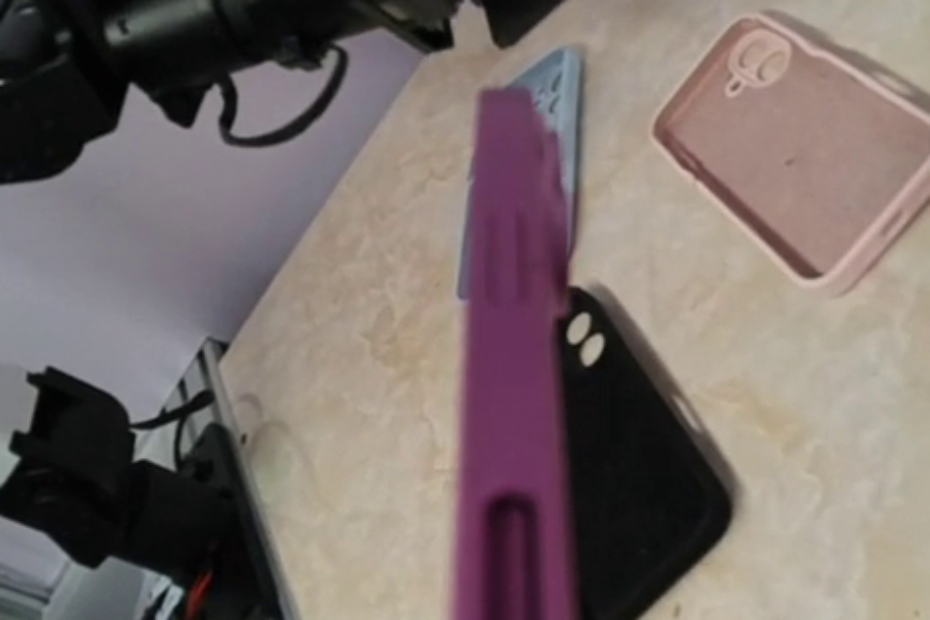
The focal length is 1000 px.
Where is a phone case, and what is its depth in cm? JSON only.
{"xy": [651, 502], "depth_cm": 35.8}
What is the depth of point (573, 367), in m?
0.431
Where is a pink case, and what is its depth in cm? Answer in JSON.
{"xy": [813, 148], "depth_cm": 38.3}
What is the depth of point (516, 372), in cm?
7.9
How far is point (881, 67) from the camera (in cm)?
37.4
